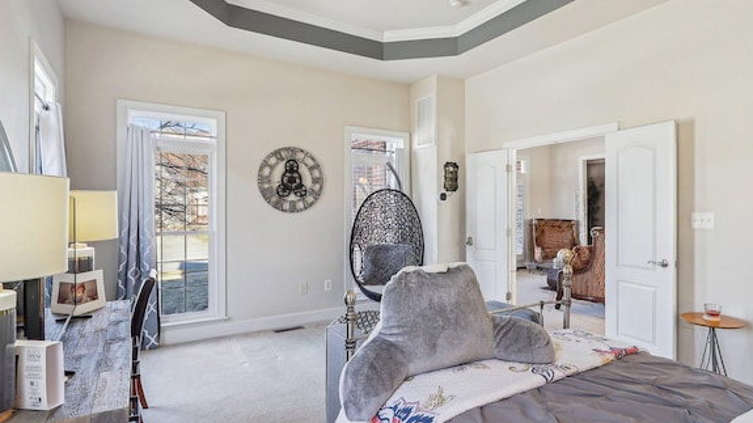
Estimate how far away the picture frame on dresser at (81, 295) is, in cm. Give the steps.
Edges: (51, 293), (105, 293)
Actual size ~ 30.2 cm
Size in pixels = 105 - 51 = 54 px
Focal length ~ 430 px
Depth = focal length * actual size / size in pixels = 430 * 30.2 / 54 = 240.5 cm
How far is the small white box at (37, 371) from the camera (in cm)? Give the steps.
Edges: (39, 340), (39, 410)
Actual size ~ 19.4 cm
Size in pixels = 410 - 340 = 70 px
Depth = focal length * actual size / size in pixels = 430 * 19.4 / 70 = 119.2 cm
